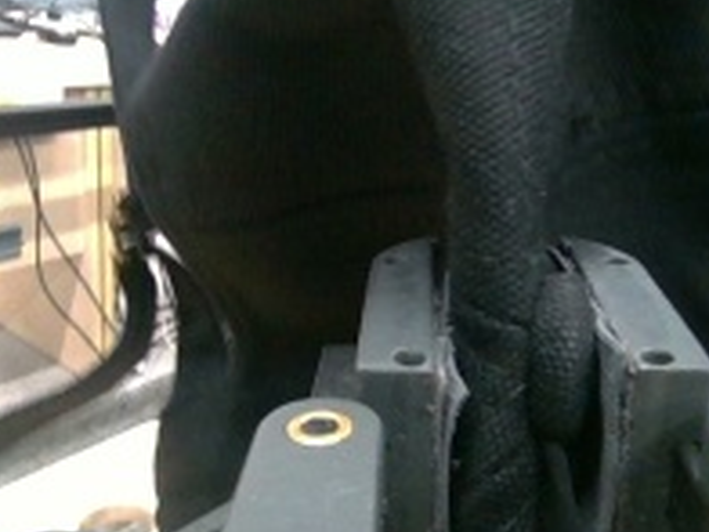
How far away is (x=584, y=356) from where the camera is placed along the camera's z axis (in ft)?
0.28

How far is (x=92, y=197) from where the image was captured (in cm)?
167.7

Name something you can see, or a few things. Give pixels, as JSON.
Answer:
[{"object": "cap", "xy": [501, 45]}]

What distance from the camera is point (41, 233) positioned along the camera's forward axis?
162.3 cm

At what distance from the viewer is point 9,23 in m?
1.73

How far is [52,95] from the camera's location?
1.34 metres

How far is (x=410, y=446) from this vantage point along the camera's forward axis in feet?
0.26

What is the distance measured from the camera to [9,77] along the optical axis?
1.38 m

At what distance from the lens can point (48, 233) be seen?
5.353ft
